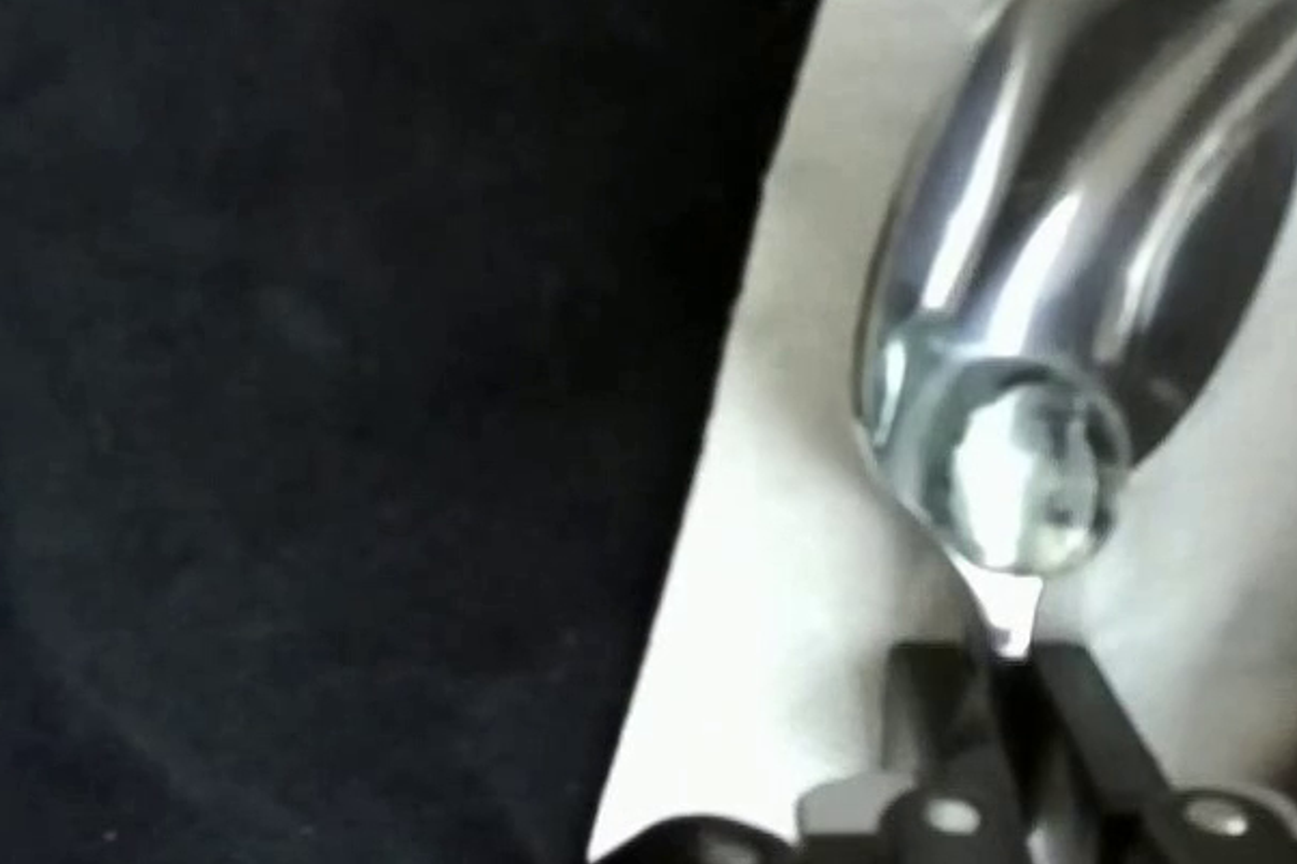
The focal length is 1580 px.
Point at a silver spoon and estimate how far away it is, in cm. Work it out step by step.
Location: (1104, 166)
Opposite edges: (909, 166), (1224, 346)
Apparent span = √((1224 − 909)² + (346 − 166)²) = 363 px
True span ≈ 3.4 cm
Depth = focal length × true span / apparent span = 1580 × 3.4 / 363 = 14.8 cm
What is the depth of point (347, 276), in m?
0.167
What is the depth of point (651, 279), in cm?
16.2
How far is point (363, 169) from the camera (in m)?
0.163
